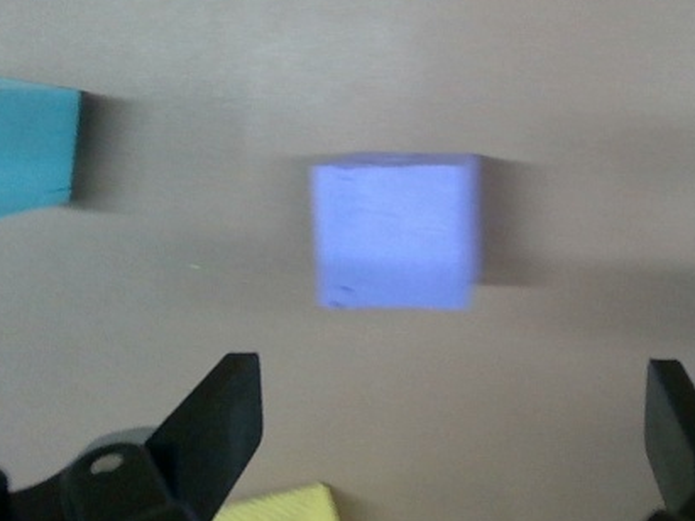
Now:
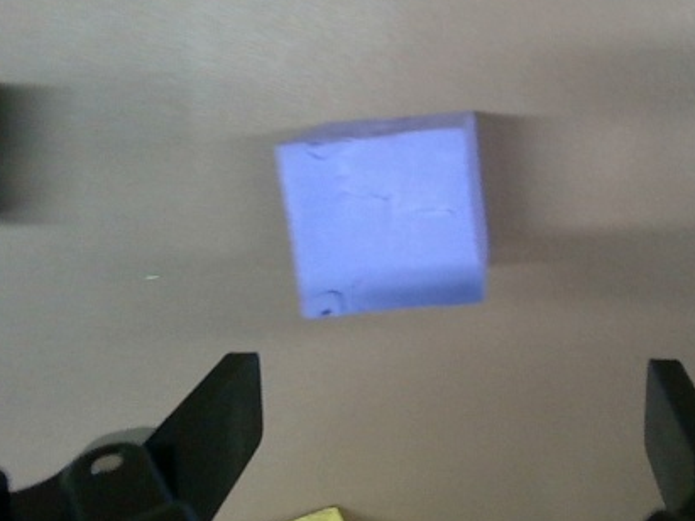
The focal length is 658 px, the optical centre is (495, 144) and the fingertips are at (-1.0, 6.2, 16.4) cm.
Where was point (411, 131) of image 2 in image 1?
[422, 164]
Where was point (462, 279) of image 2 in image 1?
[451, 289]
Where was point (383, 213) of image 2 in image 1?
[393, 229]
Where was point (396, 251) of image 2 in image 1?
[401, 260]
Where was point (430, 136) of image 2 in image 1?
[437, 170]
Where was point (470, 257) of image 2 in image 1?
[461, 272]
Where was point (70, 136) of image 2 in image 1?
[143, 142]
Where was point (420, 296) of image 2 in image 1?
[415, 299]
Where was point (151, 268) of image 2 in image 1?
[195, 258]
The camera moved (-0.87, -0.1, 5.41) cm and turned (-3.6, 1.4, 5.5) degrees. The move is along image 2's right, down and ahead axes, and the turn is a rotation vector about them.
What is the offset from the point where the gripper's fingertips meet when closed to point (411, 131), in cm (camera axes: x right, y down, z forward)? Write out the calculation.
Same point in image 1: (422, 164)
Lens distortion: small
Corrected for the turn = (422, 164) rotated by (3.6, -1.4, -5.5) degrees = (406, 130)
Parallax in x = 406 - 411 = -5 px, too small to triangulate
Depth by eye ≈ 21.6 cm
Right of the camera = (x - centre x) * depth / focal length = (411 - 495) * 21.6 / 658 = -2.8 cm
Down from the camera = (y - centre y) * depth / focal length = (131 - 144) * 21.6 / 658 = -0.4 cm
Offset = (right, down, depth) - fingertips = (-2.8, -0.4, 21.6) - (-1.0, 6.2, 16.4) = (-1.8, -6.6, 5.2) cm
Would closing now pinch that exact spot? no
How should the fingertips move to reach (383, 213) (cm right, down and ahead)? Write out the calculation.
Same point in image 1: (393, 229)
Lens distortion: small, but there's too little parallax to triangulate reliably
Depth by eye ≈ 21.5 cm
Right of the camera = (x - centre x) * depth / focal length = (383 - 495) * 21.5 / 658 = -3.7 cm
Down from the camera = (y - centre y) * depth / focal length = (213 - 144) * 21.5 / 658 = 2.3 cm
Offset = (right, down, depth) - fingertips = (-3.7, 2.3, 21.5) - (-1.0, 6.2, 16.4) = (-2.7, -3.9, 5.1) cm
Would closing now pinch that exact spot? no
